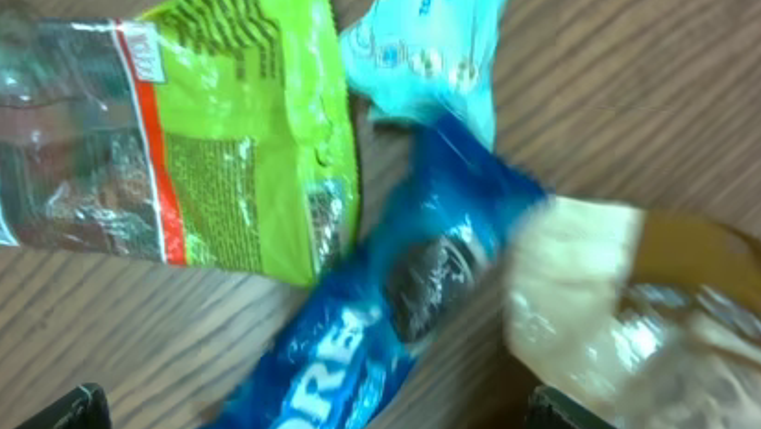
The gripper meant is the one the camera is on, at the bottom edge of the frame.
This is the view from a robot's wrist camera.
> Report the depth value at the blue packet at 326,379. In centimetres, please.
22.9 cm
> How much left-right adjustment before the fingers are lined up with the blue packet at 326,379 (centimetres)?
right 0.4 cm
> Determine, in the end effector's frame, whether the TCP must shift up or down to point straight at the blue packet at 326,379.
down
